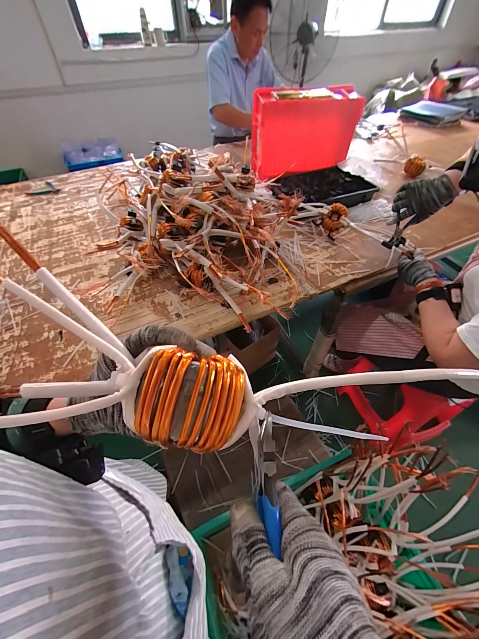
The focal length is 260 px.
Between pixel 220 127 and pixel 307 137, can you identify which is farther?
pixel 220 127

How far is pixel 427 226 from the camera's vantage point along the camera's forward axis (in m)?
0.954

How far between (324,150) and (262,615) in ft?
4.417

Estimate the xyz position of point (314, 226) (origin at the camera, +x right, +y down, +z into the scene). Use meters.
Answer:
(0.271, -0.336, 0.945)

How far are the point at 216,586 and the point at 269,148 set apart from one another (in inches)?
60.39

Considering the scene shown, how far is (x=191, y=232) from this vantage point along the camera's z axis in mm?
750

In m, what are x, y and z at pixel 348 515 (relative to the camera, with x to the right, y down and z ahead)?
(0.297, 0.533, 0.708)

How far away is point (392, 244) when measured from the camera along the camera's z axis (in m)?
0.778

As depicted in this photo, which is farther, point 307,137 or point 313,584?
point 307,137

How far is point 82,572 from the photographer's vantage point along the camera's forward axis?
160 millimetres

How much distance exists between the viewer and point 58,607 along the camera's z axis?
134mm

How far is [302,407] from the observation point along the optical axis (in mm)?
1283

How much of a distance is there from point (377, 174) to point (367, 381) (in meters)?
1.179

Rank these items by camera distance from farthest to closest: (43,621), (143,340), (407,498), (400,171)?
(400,171)
(407,498)
(143,340)
(43,621)

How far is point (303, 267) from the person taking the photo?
80.7 cm

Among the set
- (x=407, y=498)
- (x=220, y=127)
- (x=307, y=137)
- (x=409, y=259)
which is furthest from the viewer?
(x=220, y=127)

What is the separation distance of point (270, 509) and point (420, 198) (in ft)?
2.645

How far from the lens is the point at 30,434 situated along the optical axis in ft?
0.794

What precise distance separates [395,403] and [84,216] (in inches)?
63.24

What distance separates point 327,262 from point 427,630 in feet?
3.016

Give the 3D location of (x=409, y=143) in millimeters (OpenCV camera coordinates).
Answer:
(911, -943, 1398)

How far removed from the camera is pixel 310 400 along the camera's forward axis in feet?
4.305

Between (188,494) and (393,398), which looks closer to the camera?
(188,494)
